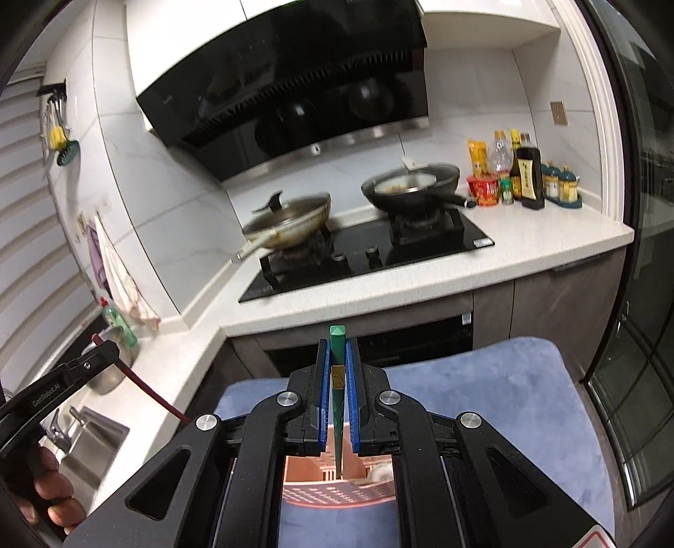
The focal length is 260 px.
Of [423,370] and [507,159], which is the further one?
[507,159]

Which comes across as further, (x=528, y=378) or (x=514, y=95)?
(x=514, y=95)

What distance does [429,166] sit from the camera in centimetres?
77.0

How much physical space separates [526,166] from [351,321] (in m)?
0.764

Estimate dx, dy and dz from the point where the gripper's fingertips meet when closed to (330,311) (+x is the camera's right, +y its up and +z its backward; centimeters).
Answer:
(-2.0, -2.9, -48.6)

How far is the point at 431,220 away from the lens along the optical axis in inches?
30.20

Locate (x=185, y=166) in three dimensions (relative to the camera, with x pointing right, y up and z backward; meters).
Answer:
(-0.587, 0.445, -0.799)

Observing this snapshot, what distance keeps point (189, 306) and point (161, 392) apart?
1.061 feet

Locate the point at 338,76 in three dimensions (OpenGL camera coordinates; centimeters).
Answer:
(-0.3, 64.9, -63.3)

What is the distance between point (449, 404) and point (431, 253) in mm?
412

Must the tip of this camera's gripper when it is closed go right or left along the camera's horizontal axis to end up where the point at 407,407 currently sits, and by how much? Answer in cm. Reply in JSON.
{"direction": "right", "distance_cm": 2.0}

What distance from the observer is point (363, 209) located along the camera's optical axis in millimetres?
1055

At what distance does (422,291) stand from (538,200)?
59.3cm

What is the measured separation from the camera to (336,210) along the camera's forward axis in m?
1.086

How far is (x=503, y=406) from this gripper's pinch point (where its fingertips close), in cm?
34.0

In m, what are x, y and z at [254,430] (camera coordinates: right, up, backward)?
(-0.023, -0.040, -0.060)

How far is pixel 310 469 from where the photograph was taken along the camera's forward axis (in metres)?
0.288

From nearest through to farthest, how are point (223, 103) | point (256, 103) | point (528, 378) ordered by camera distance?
point (528, 378)
point (223, 103)
point (256, 103)

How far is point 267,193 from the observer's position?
107.2 centimetres

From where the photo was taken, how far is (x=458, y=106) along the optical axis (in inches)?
31.33

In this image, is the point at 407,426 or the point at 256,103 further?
the point at 256,103

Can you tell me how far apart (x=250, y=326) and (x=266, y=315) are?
0.059 meters

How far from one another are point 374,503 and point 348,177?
104.6 cm

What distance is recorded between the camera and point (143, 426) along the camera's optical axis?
389mm

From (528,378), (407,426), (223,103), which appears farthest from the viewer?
(223,103)

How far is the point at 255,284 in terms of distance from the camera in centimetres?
83.9

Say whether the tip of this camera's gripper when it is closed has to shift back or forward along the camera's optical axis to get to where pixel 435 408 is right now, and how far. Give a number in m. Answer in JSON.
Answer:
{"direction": "forward", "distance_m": 0.225}
